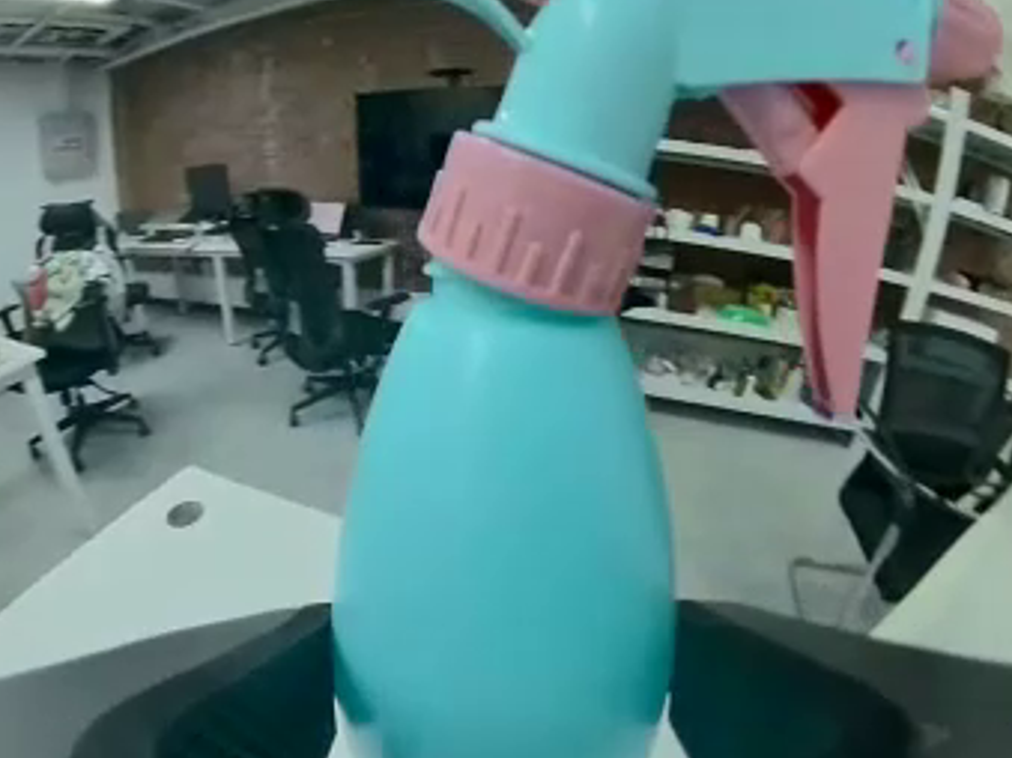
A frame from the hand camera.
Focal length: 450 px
What's your best estimate of how long the pink collar is (cm)? Number only.
3.1
how wide the pink collar is (cm)? Number only.
1.8
How far off is the bottle from whoever took this picture (cm)? Number only.
6.0
